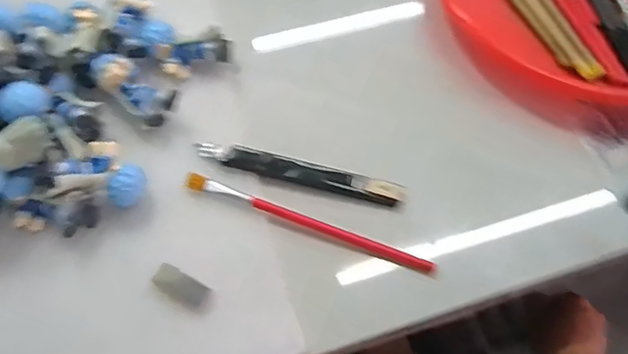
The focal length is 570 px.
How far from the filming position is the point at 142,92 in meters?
0.380

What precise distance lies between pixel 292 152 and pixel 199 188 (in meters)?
0.080

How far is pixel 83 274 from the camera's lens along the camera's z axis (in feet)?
1.142

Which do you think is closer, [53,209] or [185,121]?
[53,209]

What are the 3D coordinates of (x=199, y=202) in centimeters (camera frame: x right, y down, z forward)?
(-7.4, 1.6, 36.9)

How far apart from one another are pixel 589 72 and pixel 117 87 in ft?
1.095

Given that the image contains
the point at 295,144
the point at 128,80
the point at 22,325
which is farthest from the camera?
the point at 295,144

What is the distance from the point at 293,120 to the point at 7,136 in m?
0.185

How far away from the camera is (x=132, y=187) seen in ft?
1.154

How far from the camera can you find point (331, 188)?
0.385 m

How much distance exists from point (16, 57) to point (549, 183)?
1.167 feet

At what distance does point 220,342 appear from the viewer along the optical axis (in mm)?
326

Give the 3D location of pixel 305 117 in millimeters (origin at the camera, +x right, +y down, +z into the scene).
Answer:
(-6, -44, 420)

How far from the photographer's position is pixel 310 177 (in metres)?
0.382

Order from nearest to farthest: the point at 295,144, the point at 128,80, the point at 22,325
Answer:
the point at 22,325, the point at 128,80, the point at 295,144

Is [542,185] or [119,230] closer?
[119,230]

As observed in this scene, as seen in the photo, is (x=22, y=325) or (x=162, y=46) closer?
(x=22, y=325)

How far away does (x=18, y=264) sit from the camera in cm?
35.0

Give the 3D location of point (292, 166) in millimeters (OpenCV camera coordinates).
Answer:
(-14, -7, 379)

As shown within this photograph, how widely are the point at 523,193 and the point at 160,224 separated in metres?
0.248

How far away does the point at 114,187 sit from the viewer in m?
0.346

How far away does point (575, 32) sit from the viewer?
1.455ft

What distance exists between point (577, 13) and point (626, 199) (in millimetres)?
155
